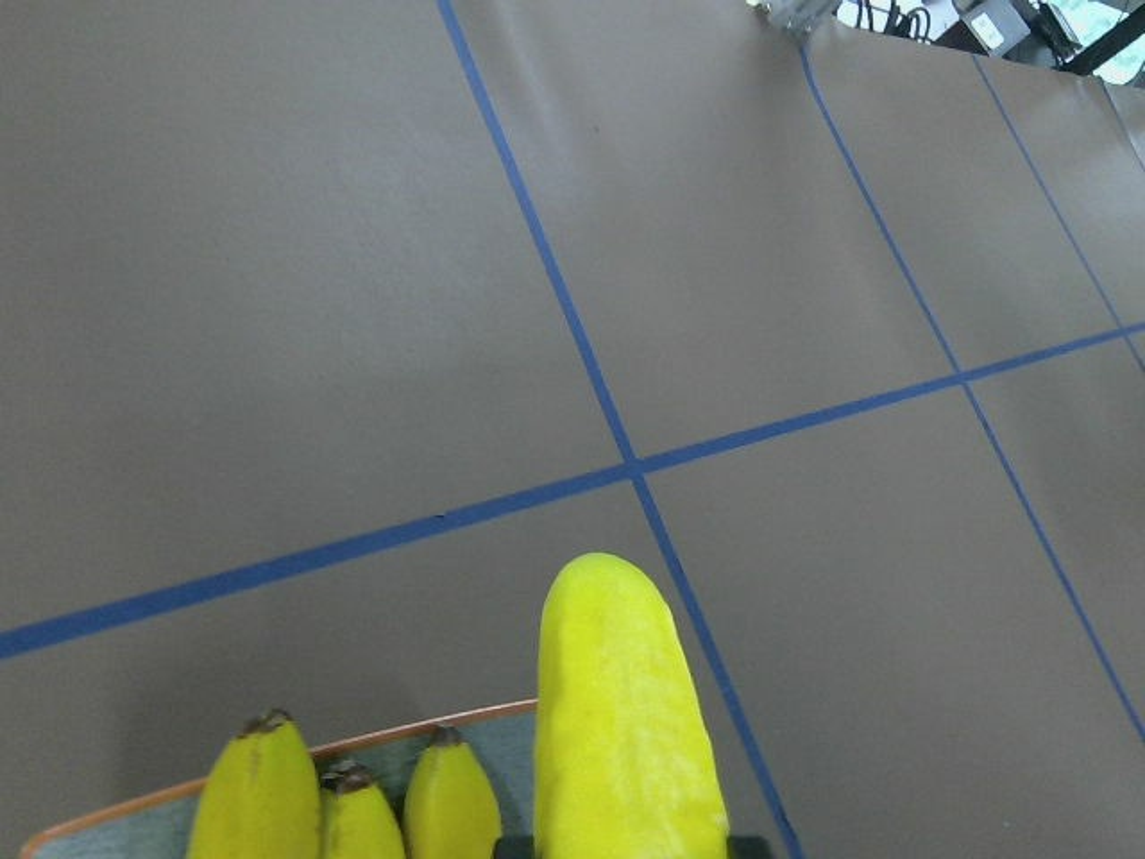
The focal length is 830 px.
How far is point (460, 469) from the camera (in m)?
0.455
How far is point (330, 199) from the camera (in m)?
0.492
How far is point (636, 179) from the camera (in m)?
0.632
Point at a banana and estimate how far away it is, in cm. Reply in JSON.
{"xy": [621, 752], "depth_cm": 16.5}
